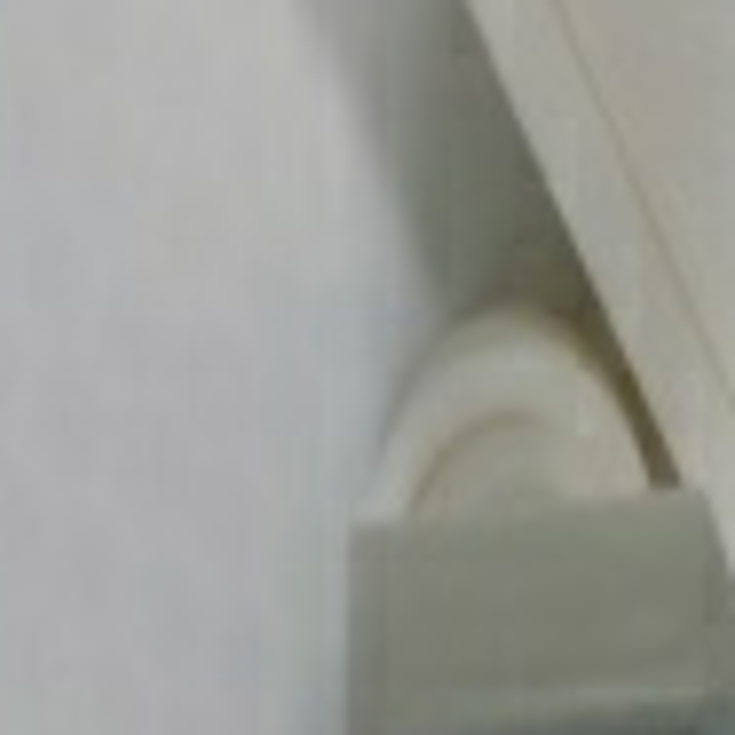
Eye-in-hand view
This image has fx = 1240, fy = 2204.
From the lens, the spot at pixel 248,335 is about 0.154 meters away.
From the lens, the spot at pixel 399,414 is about 0.150 meters away.
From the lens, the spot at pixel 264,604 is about 0.156 meters away.
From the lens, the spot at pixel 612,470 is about 0.143 meters away.
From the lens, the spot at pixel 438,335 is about 0.151 meters away.
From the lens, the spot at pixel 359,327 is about 0.152 meters away.
